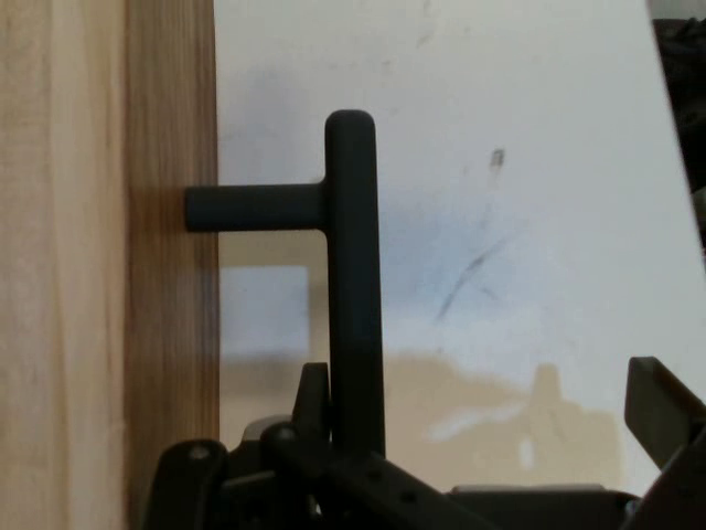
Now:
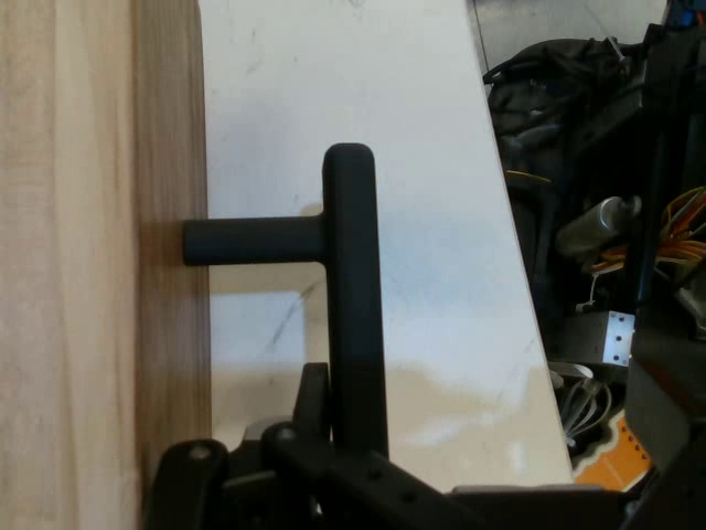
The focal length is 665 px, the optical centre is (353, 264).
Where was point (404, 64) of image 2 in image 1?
[576, 31]
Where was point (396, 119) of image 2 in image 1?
[568, 87]
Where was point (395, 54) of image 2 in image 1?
[567, 22]
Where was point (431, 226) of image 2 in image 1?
[605, 195]
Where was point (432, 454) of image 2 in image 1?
[607, 422]
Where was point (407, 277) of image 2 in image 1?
[580, 246]
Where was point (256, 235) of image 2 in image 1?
moved
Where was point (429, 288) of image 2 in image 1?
[603, 257]
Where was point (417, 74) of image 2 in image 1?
[589, 41]
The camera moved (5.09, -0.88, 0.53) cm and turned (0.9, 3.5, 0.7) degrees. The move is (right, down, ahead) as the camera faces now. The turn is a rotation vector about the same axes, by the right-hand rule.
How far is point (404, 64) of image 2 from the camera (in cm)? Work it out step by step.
Same point in image 1: (576, 31)
Lens distortion: small
Without the rotation = (576, 31) rotated by (-0.9, -3.5, -0.7) degrees = (528, 44)
Parallax in x = 528 - 404 = 124 px
Pixels from centre = 528 - 353 = 175 px
Depth = (focal length × move right - pixels from centre × move ahead) / parallax = (665 × 5.09 - 175 × 0.53) / 124 = (3384.85 - 92.75) / 124 = 3292.1 / 124 = 26.5 cm
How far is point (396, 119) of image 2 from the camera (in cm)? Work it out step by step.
Same point in image 1: (568, 87)
Lens distortion: small
Without the rotation = (568, 87) rotated by (-0.9, -3.5, -0.7) degrees = (521, 99)
Parallax in x = 521 - 396 = 125 px
Pixels from centre = 521 - 353 = 168 px
Depth = (focal length × move right - pixels from centre × move ahead) / parallax = (665 × 5.09 - 168 × 0.53) / 125 = (3384.85 - 89.04) / 125 = 3295.81 / 125 = 26.4 cm
